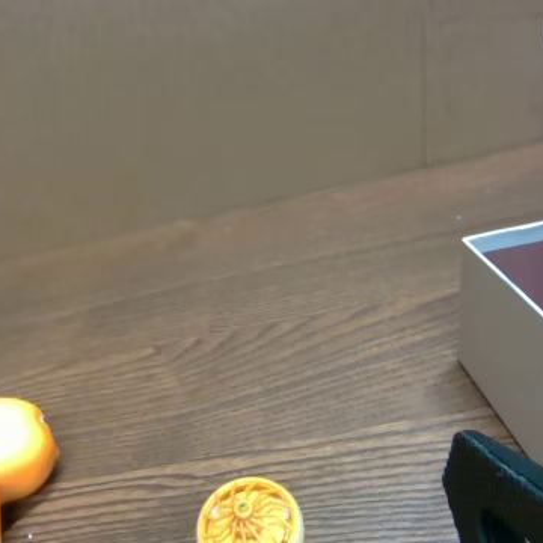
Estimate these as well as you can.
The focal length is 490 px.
| closer to fingertips, the orange toy seen at x=14, y=451 vs the yellow disc seen at x=251, y=510 | The yellow disc |
